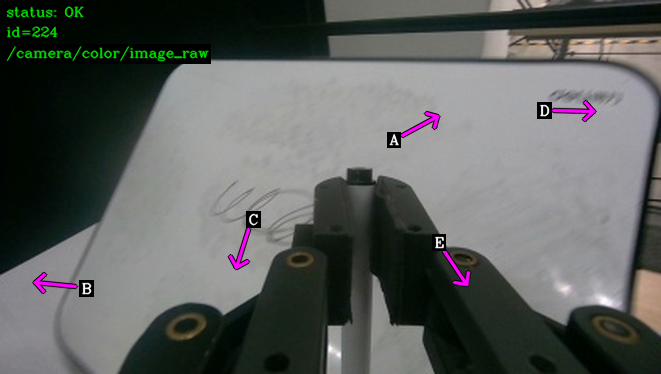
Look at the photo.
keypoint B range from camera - 42.1 centimetres
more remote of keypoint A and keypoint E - Keypoint A
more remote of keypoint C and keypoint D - Keypoint C
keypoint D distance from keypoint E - 16.2 centimetres
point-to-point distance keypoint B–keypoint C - 35.8 centimetres
